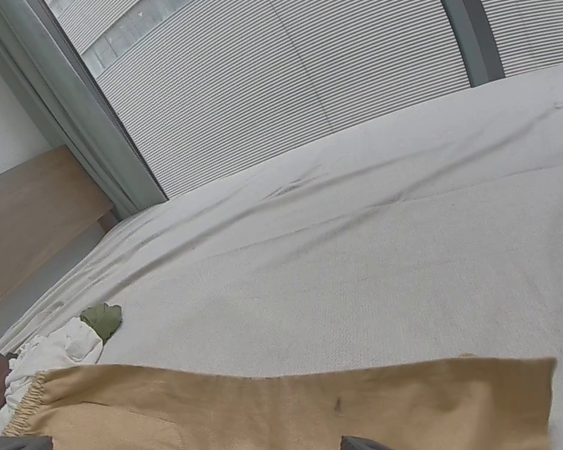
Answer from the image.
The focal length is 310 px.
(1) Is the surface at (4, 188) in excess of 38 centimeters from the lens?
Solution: yes
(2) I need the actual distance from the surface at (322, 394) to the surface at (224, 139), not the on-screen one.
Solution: They're about 117.7 centimeters apart.
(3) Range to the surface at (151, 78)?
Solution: The surface at (151, 78) sits about 117.1 centimeters away.
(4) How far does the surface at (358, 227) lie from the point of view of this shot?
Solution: Around 42.9 centimeters.
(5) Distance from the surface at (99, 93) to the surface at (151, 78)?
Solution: About 26.4 centimeters.
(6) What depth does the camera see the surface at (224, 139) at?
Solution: Its depth is about 125.1 centimeters.
